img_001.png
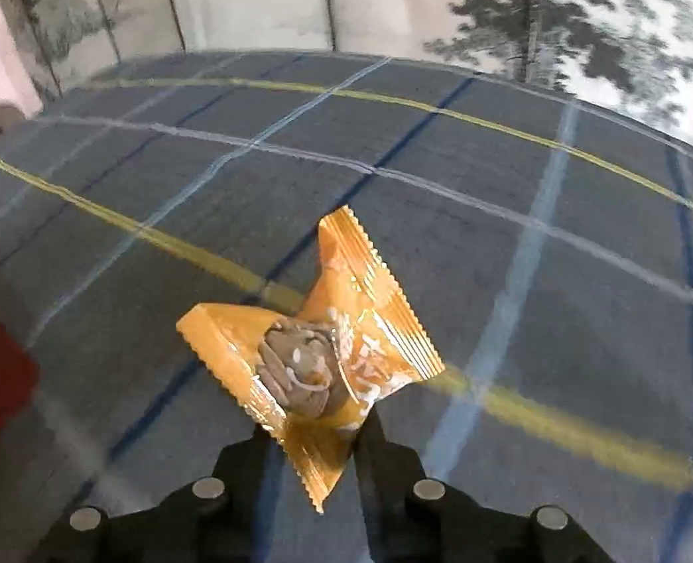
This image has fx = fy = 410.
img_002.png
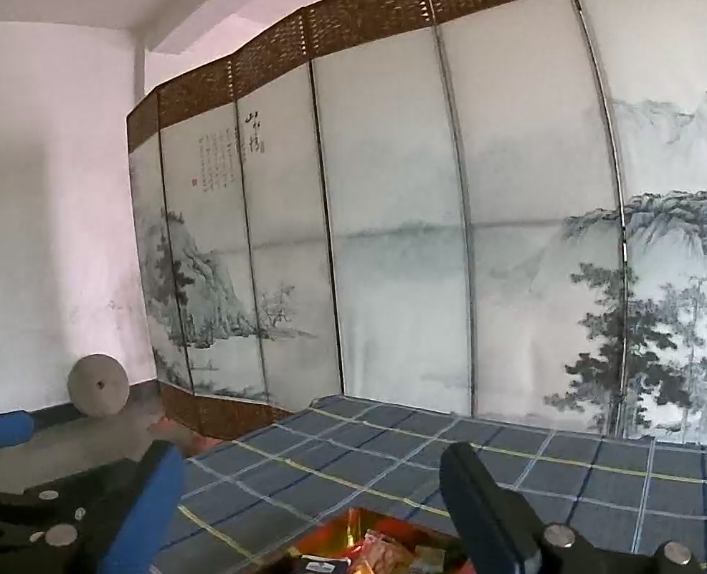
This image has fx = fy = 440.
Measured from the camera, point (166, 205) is two thousand one hundred fourteen millimetres away.
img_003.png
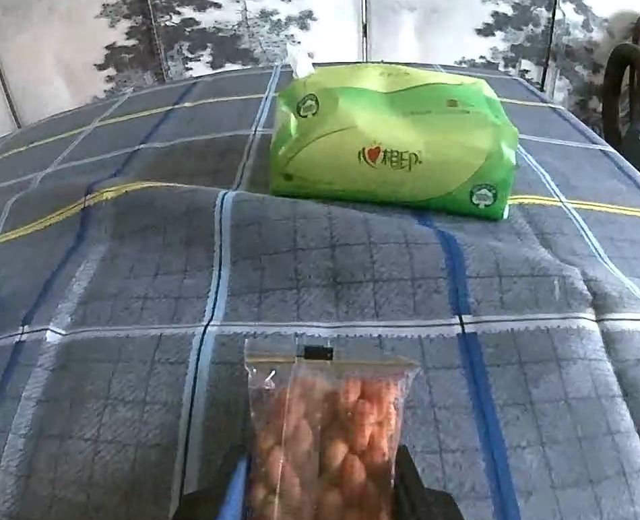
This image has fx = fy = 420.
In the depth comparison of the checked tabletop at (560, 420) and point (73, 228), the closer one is the checked tabletop at (560, 420).
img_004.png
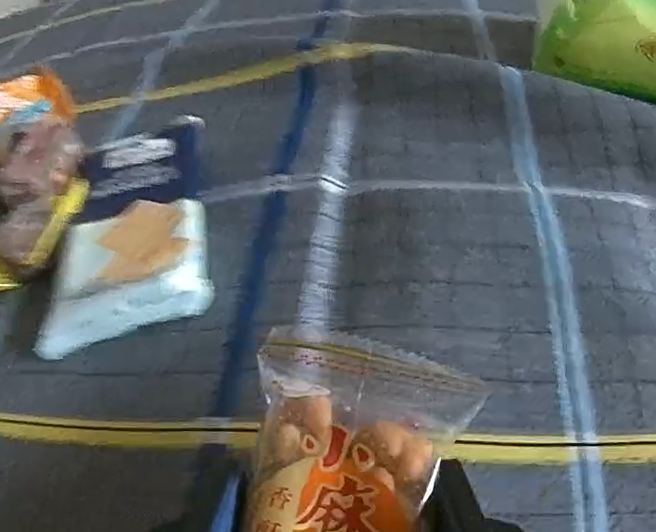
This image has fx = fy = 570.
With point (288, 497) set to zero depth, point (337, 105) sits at one hundred eighty-four millimetres.
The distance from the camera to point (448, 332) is one hundred seventy-eight millimetres.
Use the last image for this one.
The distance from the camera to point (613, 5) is two hundred forty-four millimetres.
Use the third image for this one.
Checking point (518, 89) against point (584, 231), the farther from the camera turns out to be point (518, 89).
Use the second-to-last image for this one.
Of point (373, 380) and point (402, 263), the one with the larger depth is point (402, 263).
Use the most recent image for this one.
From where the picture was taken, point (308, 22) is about three hundred eighty-four millimetres away.
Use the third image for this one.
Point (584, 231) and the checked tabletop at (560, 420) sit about one hundred thirty-seven millimetres from each other.
